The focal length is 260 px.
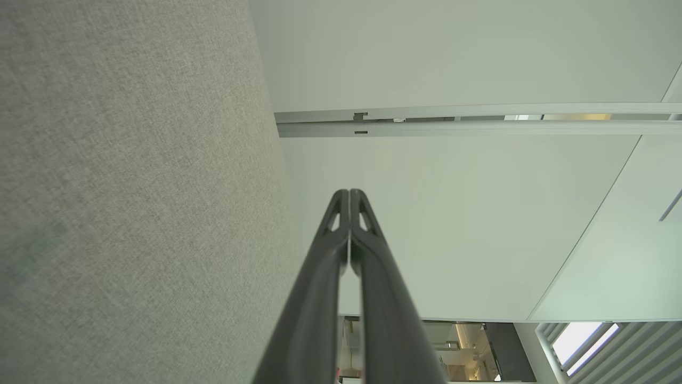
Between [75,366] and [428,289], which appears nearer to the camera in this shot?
[75,366]

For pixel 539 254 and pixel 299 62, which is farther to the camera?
pixel 539 254

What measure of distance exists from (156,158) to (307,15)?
527mm

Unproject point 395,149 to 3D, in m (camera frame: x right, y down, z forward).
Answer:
(0.150, -0.097, 0.730)

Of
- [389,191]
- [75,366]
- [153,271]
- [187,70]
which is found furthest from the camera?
[389,191]

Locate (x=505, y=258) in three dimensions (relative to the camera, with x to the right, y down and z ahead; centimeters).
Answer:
(58.7, 27.1, 92.6)

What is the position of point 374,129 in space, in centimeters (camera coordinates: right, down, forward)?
(8.8, -14.6, 70.1)

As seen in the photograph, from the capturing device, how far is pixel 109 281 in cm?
13.8

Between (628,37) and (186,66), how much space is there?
86.9 centimetres

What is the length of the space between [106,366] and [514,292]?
49.06 inches

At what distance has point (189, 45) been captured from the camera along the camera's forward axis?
199 mm

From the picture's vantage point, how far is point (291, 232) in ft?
1.442

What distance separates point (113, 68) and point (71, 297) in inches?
4.80

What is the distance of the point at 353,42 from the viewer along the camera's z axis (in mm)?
585

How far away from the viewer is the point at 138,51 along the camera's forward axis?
15.3cm

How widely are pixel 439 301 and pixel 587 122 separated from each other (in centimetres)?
84.4

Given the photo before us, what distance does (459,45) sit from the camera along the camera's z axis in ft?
1.881

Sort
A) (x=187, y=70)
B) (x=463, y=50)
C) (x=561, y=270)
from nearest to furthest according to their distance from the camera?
(x=187, y=70)
(x=463, y=50)
(x=561, y=270)

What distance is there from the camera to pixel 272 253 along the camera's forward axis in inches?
14.02

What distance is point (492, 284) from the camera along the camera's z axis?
3.289ft

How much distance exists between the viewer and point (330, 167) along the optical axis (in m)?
0.778

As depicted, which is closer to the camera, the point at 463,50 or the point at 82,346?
the point at 82,346

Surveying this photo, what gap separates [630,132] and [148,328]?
39.92 inches
